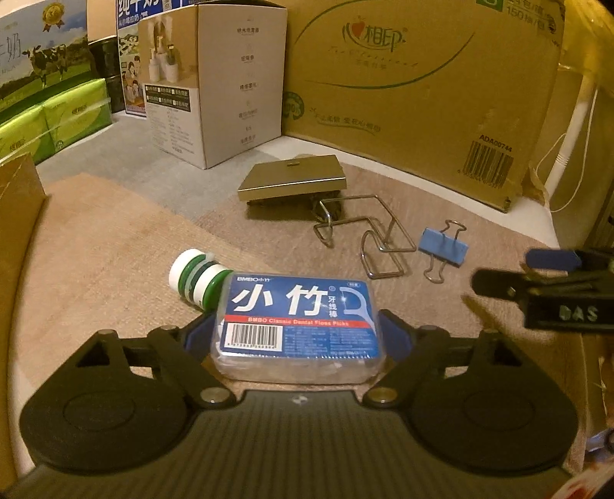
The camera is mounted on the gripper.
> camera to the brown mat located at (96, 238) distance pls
Around 20.8 centimetres.
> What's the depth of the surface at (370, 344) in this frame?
12.5 centimetres.
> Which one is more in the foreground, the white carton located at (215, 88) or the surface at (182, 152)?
the white carton located at (215, 88)
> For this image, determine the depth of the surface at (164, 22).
About 20.6 centimetres.
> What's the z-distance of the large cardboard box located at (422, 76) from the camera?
Around 24.8 centimetres.
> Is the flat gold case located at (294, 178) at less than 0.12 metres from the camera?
no
